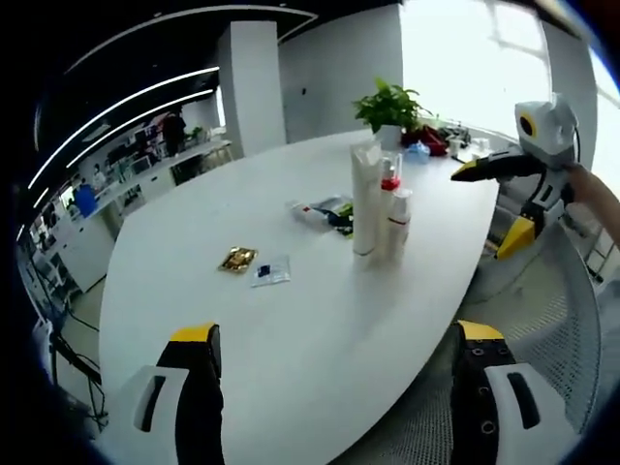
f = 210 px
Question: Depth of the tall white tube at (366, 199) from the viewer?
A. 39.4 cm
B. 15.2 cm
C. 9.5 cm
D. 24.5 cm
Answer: D. 24.5 cm

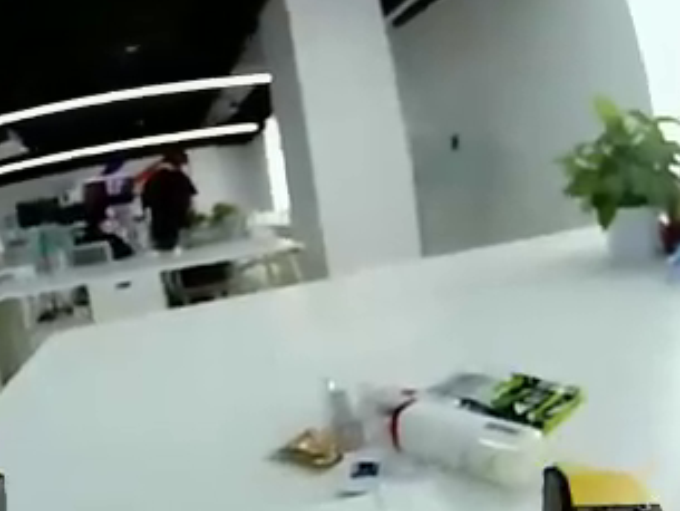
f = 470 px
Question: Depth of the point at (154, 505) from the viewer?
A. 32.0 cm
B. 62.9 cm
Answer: A. 32.0 cm

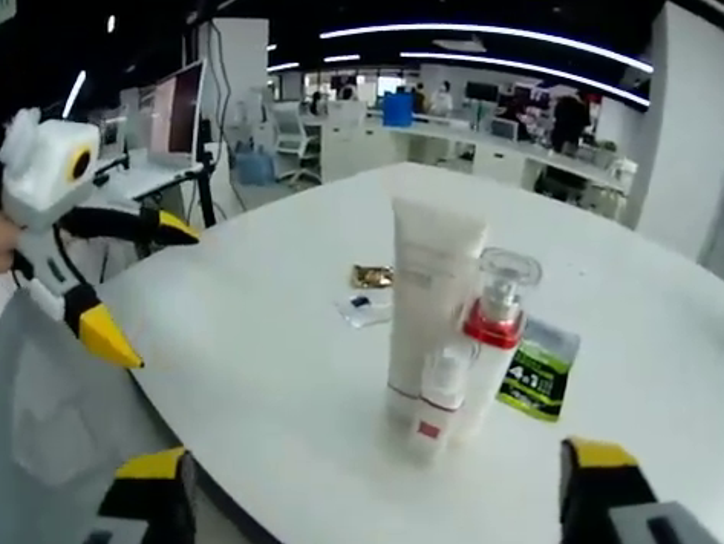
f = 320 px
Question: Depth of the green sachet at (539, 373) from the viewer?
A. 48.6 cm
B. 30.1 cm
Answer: B. 30.1 cm

